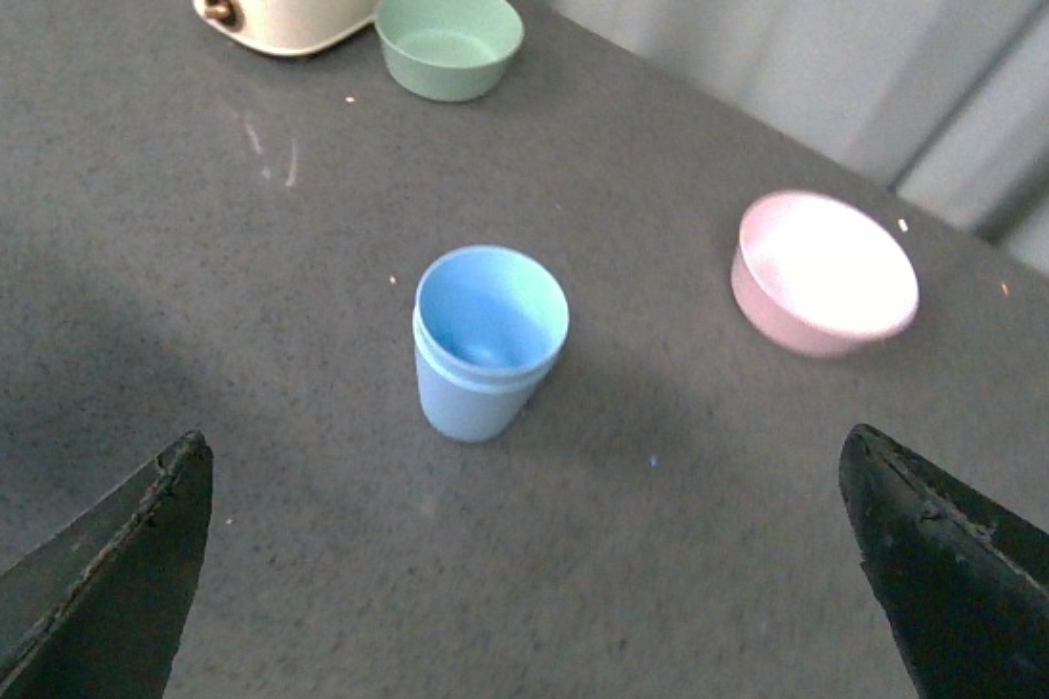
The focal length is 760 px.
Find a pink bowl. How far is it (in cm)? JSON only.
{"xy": [824, 272], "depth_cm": 54.4}
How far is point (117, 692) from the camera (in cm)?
7.7
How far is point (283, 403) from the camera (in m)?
0.43
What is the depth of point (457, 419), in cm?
40.8
